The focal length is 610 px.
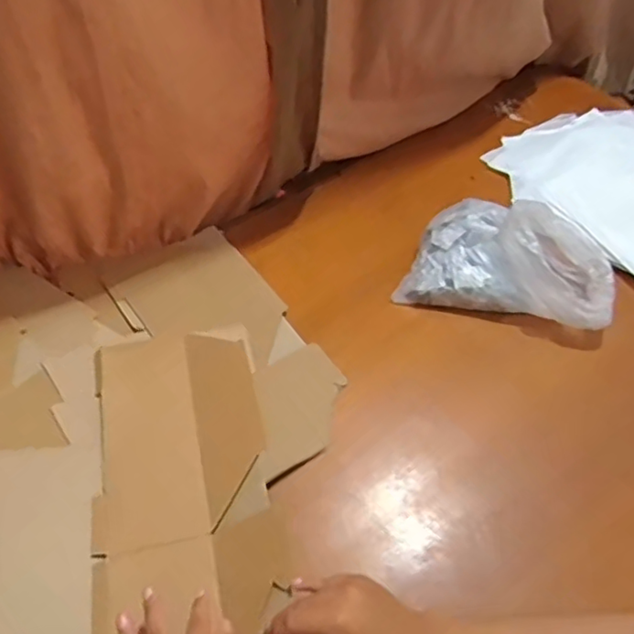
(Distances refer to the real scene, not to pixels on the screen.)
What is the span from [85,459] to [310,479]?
9.92 inches

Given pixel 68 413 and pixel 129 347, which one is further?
pixel 129 347

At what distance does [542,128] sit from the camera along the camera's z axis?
3.583 feet

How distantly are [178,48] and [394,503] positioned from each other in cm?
56.3

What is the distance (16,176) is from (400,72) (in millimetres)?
577

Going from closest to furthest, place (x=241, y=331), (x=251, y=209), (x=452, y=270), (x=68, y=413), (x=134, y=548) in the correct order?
(x=134, y=548), (x=68, y=413), (x=241, y=331), (x=452, y=270), (x=251, y=209)

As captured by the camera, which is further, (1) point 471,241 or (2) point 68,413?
(1) point 471,241

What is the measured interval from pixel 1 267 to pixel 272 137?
16.49 inches

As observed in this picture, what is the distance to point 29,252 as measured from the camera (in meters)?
0.85

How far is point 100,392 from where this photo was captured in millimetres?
700

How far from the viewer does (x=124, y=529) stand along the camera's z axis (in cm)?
58.5

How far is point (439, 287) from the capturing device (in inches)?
32.21

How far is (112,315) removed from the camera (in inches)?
31.75

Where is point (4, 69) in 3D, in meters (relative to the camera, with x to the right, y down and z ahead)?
(-0.303, -0.239, 0.596)

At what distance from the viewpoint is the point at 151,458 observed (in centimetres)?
64.8

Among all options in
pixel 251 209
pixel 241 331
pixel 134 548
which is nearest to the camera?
pixel 134 548

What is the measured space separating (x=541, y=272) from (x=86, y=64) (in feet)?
1.88

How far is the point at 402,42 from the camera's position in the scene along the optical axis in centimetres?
91.9

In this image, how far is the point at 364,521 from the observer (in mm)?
670

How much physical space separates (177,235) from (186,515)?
45.4 centimetres

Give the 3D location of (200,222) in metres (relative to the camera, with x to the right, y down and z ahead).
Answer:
(-0.173, -0.139, 0.910)

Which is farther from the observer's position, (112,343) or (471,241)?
(471,241)

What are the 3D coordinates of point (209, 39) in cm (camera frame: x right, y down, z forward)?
(-12.4, -31.7, 71.1)
